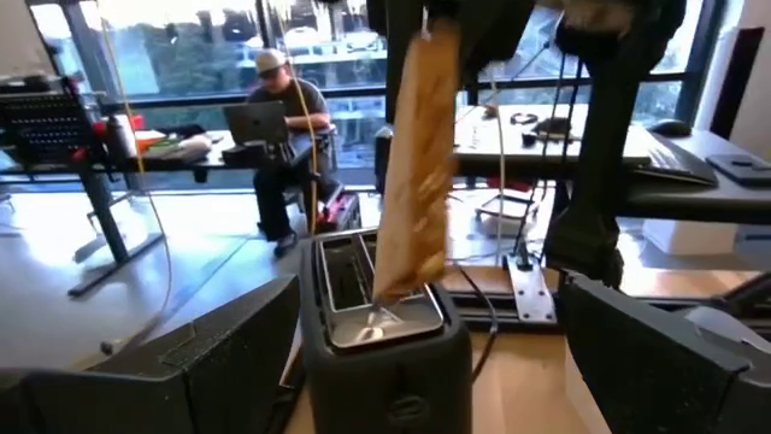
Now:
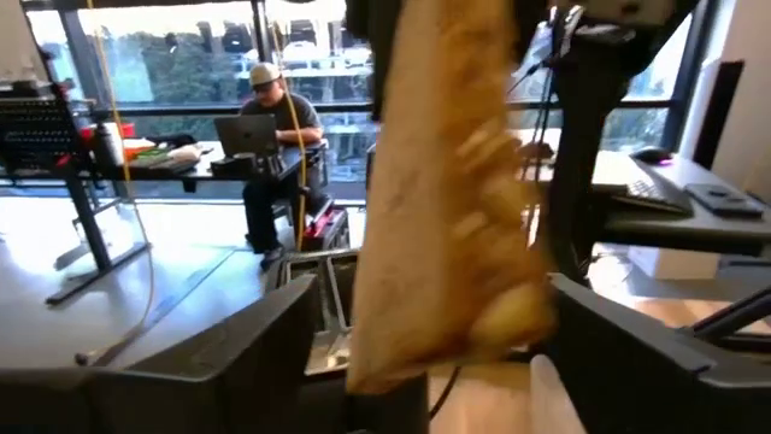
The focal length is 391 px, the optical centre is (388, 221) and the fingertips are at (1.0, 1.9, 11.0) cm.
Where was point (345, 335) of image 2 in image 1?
[385, 307]
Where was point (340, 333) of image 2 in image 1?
[380, 305]
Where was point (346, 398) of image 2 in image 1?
[398, 366]
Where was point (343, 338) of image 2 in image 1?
[384, 309]
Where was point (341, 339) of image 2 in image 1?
[383, 310]
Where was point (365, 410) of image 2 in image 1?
[414, 378]
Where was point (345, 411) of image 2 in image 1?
[397, 378]
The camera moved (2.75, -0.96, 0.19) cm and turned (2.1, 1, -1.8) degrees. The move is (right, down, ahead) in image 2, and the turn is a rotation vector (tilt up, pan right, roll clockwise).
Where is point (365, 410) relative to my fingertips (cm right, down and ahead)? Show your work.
Same point in image 1: (414, 378)
Lens distortion: small
Corrected for the turn = (414, 378) rotated by (-2.1, -1, 1.8) degrees = (402, 395)
Disparity in x = 402 - 365 = 37 px
Pixels from centre = 402 - 388 = 14 px
Depth = (focal length × move right - pixels from centre × move ahead) / disparity = (391 × 2.75 - 14 × 0.19) / 37 = (1075.25 - 2.66) / 37 = 1072.59 / 37 = 29.0 cm
Right of the camera = (x - centre x) × depth / focal length = (365 - 388) × 29.0 / 391 = -1.7 cm
Down from the camera = (y - centre y) × depth / focal length = (410 - 221) × 29.0 / 391 = 14.0 cm
From the fingertips = (right, down, depth) - fingertips = (-1.7, 14.0, 29.0) - (1.0, 1.9, 11.0) = (-2.7, 12.1, 18.0) cm
Between the fingers? no
